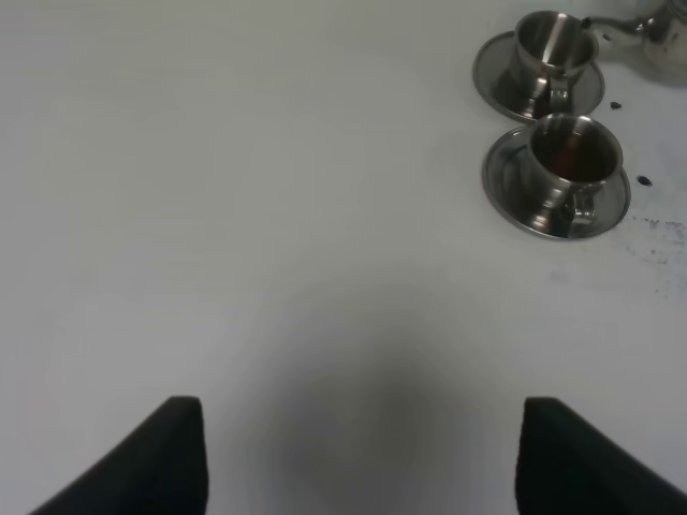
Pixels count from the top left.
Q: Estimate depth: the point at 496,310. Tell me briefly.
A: The camera is 431 millimeters from the point at 496,310.
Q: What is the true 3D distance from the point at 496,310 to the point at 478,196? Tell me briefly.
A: Best guess: 97 millimeters.
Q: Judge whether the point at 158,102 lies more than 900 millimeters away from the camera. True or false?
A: False
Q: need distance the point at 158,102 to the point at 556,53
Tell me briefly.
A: Roughly 314 millimeters in a straight line.
